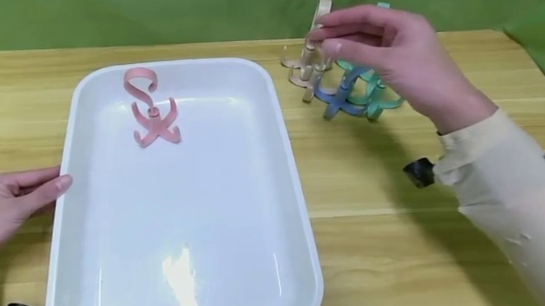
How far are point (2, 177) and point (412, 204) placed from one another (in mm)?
453

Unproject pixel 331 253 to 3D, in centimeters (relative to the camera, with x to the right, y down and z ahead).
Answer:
(6.2, 12.2, 46.9)

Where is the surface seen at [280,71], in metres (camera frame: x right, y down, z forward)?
(0.012, -0.137, 0.597)

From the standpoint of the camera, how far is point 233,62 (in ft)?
1.667

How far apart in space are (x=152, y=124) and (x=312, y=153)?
21.4 centimetres

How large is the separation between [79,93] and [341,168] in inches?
13.41

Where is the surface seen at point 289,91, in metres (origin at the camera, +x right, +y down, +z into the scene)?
(0.025, -0.101, 0.584)

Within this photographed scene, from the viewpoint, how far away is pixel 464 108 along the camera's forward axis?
33.3cm

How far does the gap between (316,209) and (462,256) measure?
0.167 meters

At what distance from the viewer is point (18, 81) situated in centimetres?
54.2

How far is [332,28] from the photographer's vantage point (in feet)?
1.255

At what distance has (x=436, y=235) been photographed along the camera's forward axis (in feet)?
1.628

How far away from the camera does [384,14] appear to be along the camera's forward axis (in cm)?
35.4

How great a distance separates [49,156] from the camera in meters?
0.495

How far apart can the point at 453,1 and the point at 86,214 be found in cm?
60.4

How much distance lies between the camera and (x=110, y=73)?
1.577 feet

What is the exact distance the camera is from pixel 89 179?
0.455 m

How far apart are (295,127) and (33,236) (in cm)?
35.5
